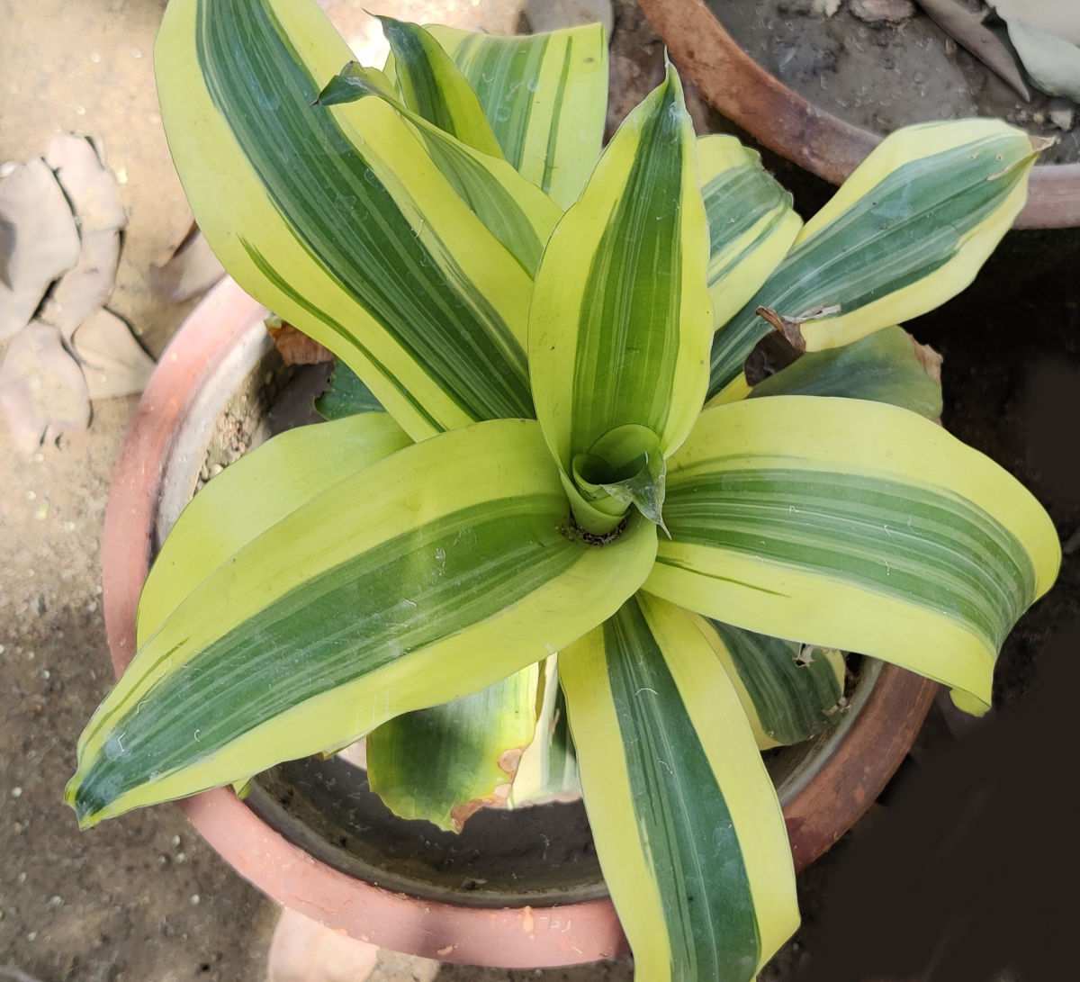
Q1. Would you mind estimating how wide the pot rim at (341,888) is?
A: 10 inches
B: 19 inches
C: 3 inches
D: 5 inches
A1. A

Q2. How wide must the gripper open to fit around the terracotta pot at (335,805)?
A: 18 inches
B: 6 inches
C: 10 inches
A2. C

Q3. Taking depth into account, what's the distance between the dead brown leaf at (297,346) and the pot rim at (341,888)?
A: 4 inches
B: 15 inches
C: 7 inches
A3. C

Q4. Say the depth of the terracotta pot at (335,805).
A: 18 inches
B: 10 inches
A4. A

